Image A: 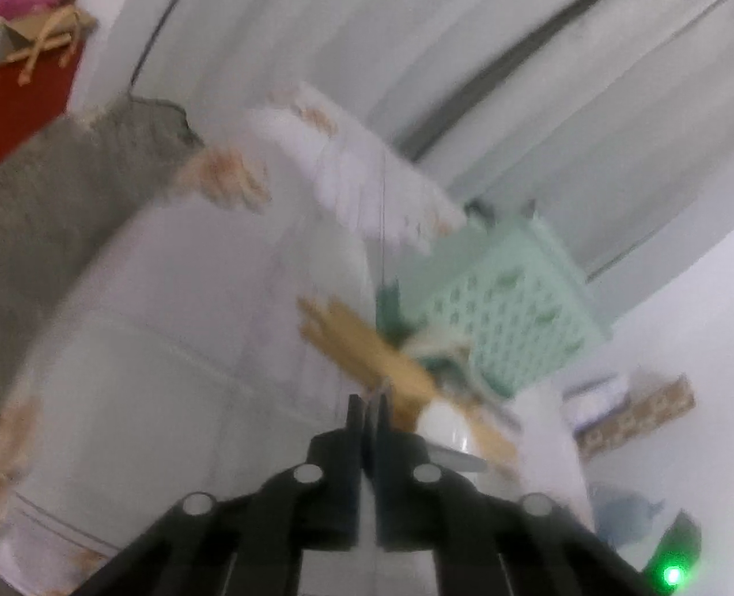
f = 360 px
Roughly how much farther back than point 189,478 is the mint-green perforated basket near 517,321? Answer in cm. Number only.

16.6

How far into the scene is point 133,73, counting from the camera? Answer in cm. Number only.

83.1

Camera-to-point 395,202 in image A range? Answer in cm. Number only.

42.0

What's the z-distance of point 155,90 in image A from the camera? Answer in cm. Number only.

92.0

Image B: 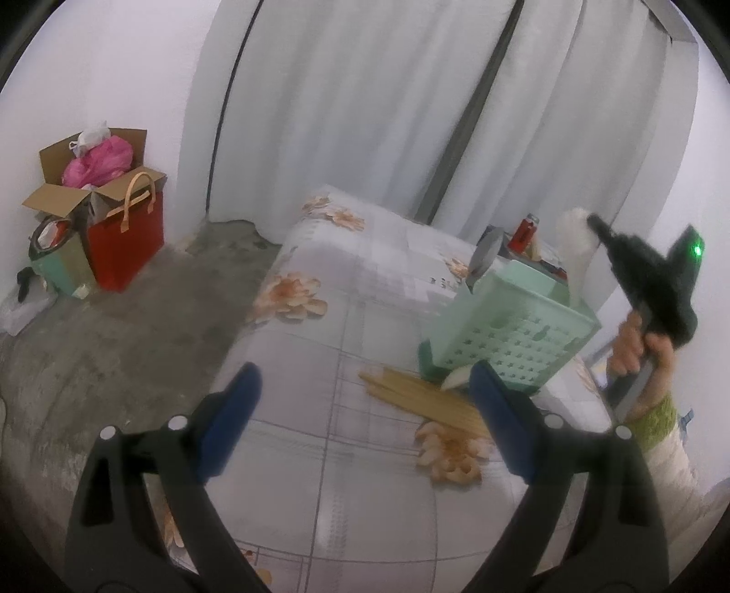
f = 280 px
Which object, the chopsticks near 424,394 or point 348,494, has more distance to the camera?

chopsticks near 424,394

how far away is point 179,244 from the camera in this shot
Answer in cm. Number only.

98.6

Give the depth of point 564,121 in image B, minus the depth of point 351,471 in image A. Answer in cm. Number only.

83.8

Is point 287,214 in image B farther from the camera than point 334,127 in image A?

Yes.

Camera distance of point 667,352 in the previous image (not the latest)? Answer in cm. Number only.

138.1

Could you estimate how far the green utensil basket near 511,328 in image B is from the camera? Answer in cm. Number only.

24.7

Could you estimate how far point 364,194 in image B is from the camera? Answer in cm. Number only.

113.7

